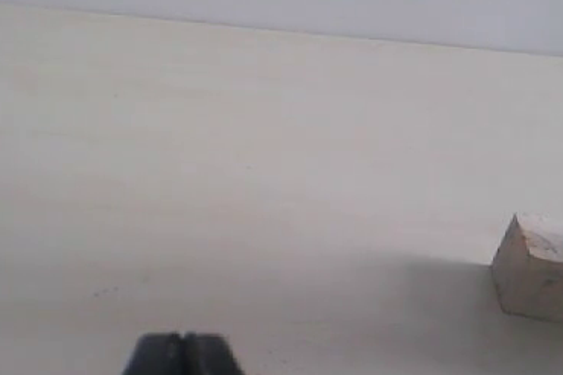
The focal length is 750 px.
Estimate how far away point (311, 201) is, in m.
0.468
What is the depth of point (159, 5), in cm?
67.8
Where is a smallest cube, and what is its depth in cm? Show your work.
Location: (551, 270)
Edge pixels: (538, 317), (562, 221)
Size in the image = √((562 - 538)² + (317 - 221)²) = 99 px
True size ≈ 5.3 cm
Depth = focal length · true size / size in the image = 750 · 5.3 / 99 = 40.2 cm
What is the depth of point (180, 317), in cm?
37.4
